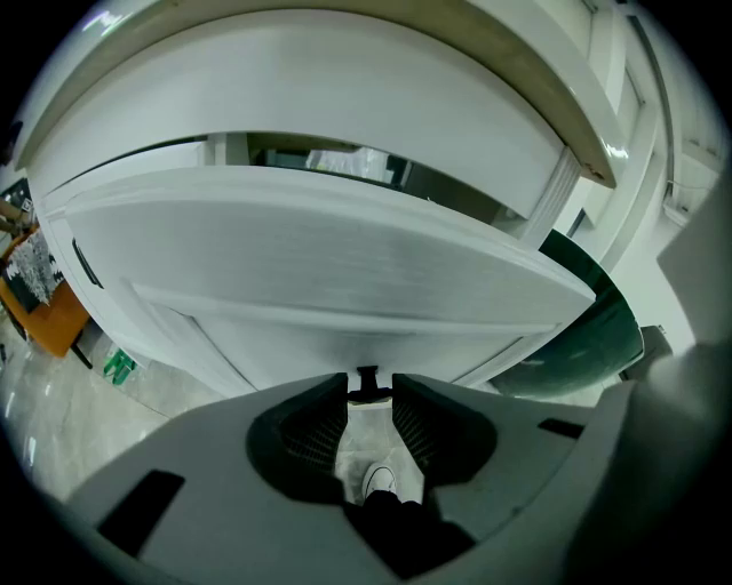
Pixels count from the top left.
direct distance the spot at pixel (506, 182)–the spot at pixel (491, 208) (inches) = 2.8
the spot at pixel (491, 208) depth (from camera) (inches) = 6.9
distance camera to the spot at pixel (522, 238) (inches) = 5.9
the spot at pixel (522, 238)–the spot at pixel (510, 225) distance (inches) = 0.8
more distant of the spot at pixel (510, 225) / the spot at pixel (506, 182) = spot at pixel (510, 225)
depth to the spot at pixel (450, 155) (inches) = 4.0
